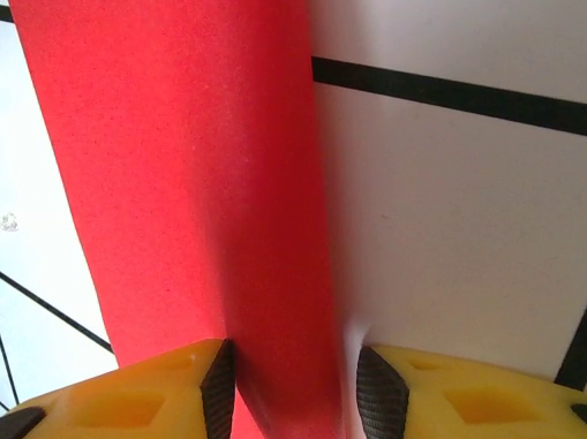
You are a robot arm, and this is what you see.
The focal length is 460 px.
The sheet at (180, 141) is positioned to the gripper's left.
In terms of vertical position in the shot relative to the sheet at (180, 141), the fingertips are further down.
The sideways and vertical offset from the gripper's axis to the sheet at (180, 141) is 2.3 centimeters to the left and 4.3 centimeters up.
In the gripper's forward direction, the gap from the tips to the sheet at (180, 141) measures 1.2 centimeters.
